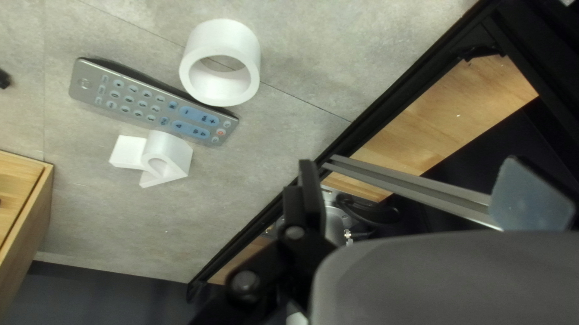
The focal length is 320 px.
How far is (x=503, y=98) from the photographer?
34.9cm

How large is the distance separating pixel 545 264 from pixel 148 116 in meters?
0.323

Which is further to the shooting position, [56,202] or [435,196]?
[56,202]

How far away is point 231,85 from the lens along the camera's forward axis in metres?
0.300

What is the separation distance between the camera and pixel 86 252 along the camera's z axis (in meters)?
0.632

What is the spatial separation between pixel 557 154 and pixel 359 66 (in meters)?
0.208

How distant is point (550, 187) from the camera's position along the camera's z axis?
0.124 m

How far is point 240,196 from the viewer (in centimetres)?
48.9

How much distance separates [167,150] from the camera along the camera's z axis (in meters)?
0.354

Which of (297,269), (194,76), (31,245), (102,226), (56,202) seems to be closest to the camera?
(297,269)

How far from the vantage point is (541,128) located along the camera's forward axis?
33.5 cm

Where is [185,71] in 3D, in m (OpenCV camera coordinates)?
(-0.083, -0.079, 0.265)

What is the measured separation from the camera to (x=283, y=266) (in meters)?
0.104

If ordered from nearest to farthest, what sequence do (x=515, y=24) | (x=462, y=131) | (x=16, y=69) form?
(x=515, y=24) < (x=16, y=69) < (x=462, y=131)

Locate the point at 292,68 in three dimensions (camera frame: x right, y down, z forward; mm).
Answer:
(5, -96, 312)

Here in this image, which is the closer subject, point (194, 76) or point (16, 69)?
point (194, 76)

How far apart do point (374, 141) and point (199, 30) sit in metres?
0.236

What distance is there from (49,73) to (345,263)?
351mm

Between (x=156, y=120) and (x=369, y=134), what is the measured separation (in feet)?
0.741

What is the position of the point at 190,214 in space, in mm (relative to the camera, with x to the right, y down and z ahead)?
(-156, 73, 525)

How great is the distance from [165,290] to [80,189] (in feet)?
1.615

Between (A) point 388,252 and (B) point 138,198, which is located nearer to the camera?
(A) point 388,252

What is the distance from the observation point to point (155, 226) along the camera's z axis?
556 millimetres
